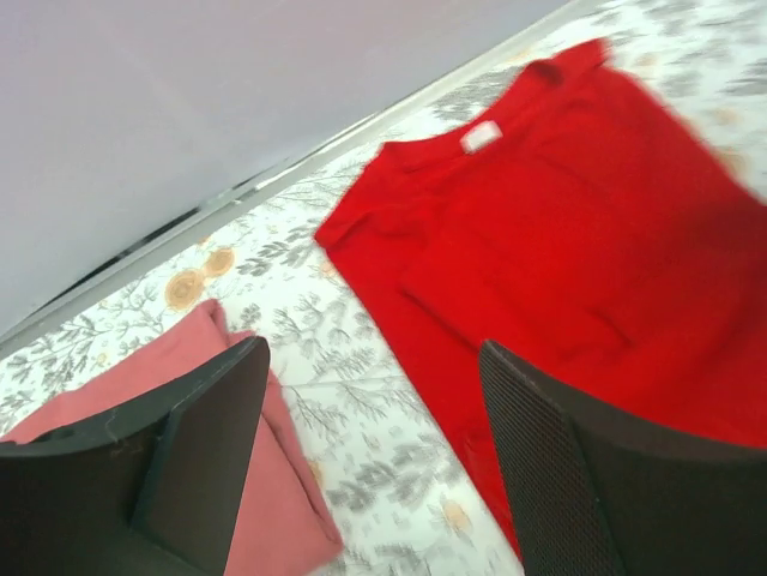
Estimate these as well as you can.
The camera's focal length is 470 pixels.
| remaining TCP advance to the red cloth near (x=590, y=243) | 0.145 metres |
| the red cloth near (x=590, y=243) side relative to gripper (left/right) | right |
